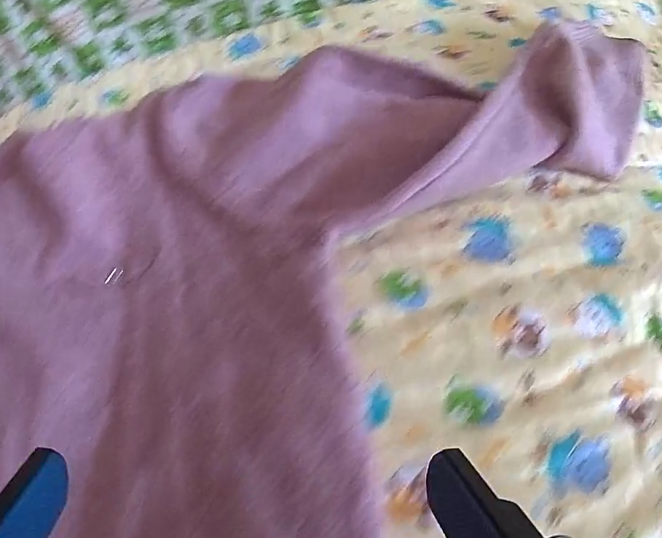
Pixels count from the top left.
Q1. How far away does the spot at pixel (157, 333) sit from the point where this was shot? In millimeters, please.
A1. 230 mm.

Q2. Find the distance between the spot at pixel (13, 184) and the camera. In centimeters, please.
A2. 29.8 cm.

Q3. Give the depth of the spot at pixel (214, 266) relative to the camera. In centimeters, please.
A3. 24.4 cm.

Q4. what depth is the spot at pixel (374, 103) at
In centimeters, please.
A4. 29.2 cm.

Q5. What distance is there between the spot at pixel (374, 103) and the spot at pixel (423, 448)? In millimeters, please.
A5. 218 mm.

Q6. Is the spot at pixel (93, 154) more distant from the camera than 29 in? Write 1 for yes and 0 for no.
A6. 0

